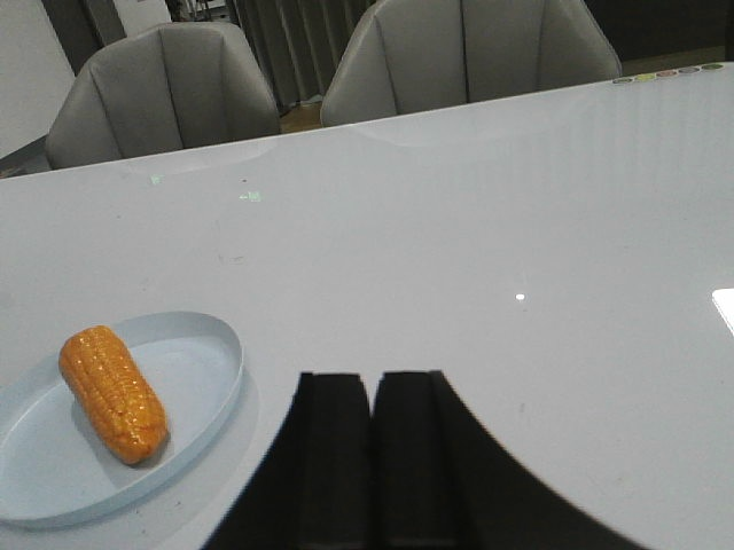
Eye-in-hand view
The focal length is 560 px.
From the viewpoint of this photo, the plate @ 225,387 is 0.390 m away.
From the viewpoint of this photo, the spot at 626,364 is 0.337 m away.
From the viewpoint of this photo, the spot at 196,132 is 1.193 m away.
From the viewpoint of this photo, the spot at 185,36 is 1.139 m away.
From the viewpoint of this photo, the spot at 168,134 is 1.205 m away.
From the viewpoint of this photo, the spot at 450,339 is 0.388 m away.
